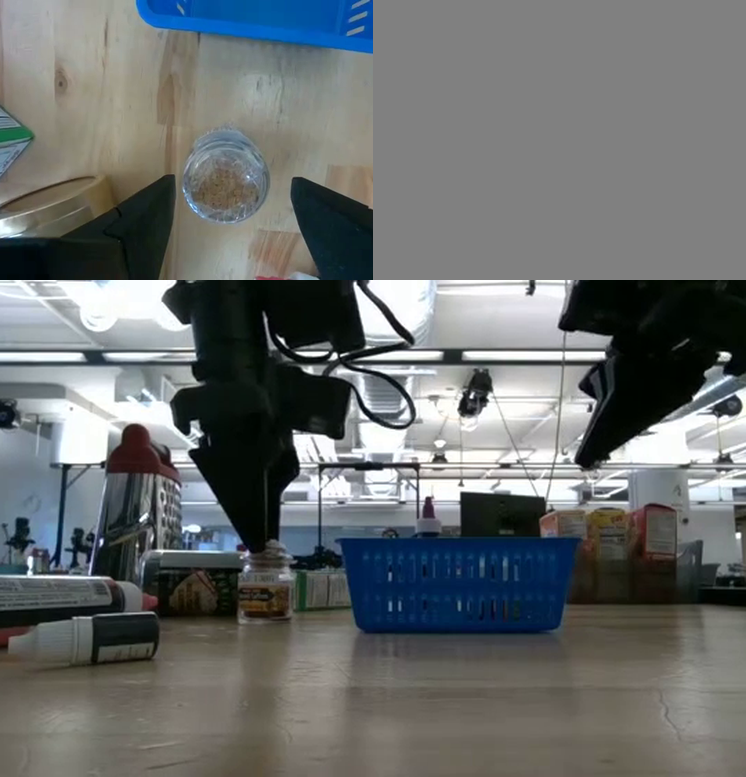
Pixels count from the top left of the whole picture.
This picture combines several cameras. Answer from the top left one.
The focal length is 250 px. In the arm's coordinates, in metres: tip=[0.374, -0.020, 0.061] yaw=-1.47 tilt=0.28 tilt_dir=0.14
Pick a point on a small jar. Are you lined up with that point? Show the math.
Small jar: at (226, 177)
Going straight down, the gripper lands at: (234, 186)
Gap right in the image ≈ -0.004 m
Gap up in the image ≈ 0.007 m
Image right, in the arm's axes = (cos(yaw), sin(yaw)) = (cos(-1.47), sin(-1.47)) = (0.101, -0.995)
Image up, in the arm's axes = (-sin(yaw), cos(yaw)) = (0.995, 0.101)
Move = gap right × image right + gap up × image up = -0.004 × (0.101, -0.995) + 0.007 × (0.995, 0.101) = (0.007, 0.005) m
New position = tip + move = (0.374, -0.020) + (0.007, 0.005) = (0.381, -0.015) m
Distance to move = √(0.007² + 0.005²) = 0.009 m
Lined up (within 0.02 m)? 0.009 < 0.02, so yes
